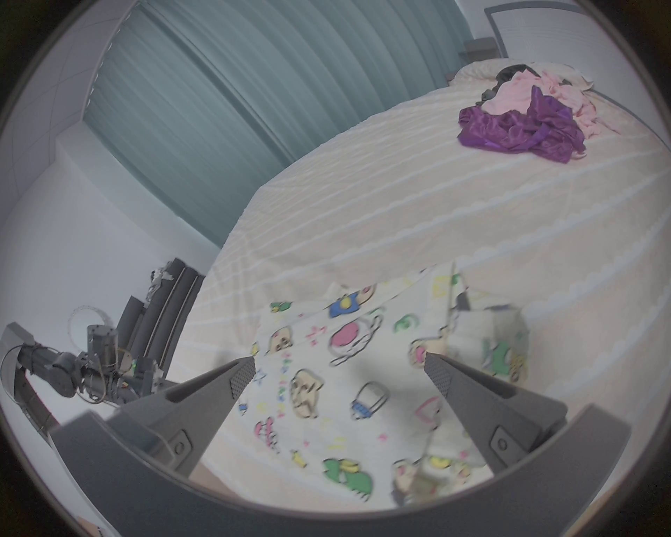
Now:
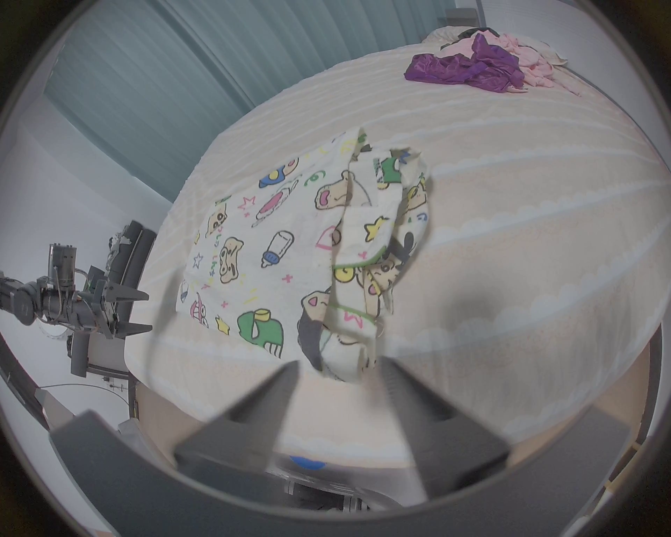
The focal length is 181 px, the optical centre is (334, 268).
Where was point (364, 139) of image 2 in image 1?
[458, 280]
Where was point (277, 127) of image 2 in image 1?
[325, 198]
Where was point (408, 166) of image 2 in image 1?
[506, 324]
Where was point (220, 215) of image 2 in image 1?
[285, 340]
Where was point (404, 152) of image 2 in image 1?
[504, 306]
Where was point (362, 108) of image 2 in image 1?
[426, 190]
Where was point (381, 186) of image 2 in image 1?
[487, 372]
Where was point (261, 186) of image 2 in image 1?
[333, 315]
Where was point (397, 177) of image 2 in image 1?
[505, 366]
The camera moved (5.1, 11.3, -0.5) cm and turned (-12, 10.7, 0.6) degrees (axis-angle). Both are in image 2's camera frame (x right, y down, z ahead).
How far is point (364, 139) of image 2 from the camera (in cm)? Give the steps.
Same point in image 1: (458, 280)
Lens distortion: too large to triangulate
Depth by eye ~ 16.1 cm
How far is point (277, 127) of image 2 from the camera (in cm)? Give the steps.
Same point in image 1: (325, 198)
Lens distortion: too large to triangulate
Depth by eye ~ 41.1 cm
